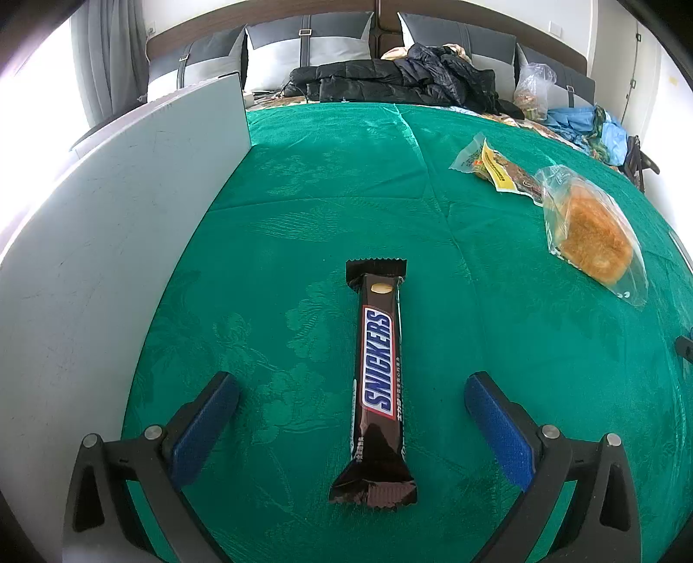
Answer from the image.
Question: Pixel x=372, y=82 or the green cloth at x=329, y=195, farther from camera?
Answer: pixel x=372, y=82

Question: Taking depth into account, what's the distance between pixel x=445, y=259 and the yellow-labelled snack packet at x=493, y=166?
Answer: 13.6 cm

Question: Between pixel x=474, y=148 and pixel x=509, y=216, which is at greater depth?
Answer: pixel x=474, y=148

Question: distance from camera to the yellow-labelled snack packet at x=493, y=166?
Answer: 20.4 cm

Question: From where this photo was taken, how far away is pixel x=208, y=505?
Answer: 7.5 cm

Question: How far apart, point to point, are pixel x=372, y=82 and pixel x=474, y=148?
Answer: 70.3 cm

